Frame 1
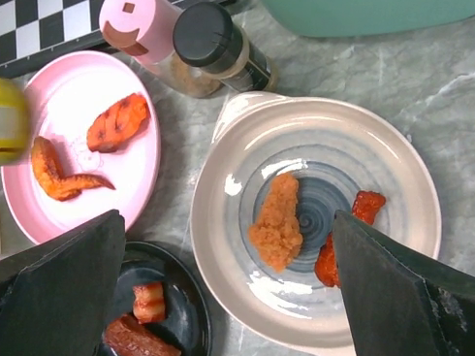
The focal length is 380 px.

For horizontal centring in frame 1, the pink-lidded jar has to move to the right.
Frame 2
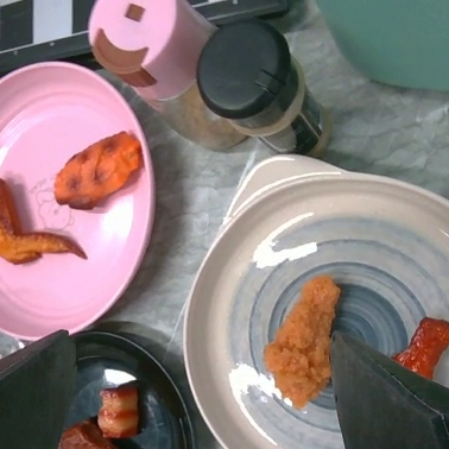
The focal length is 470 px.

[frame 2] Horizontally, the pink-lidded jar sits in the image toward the left.
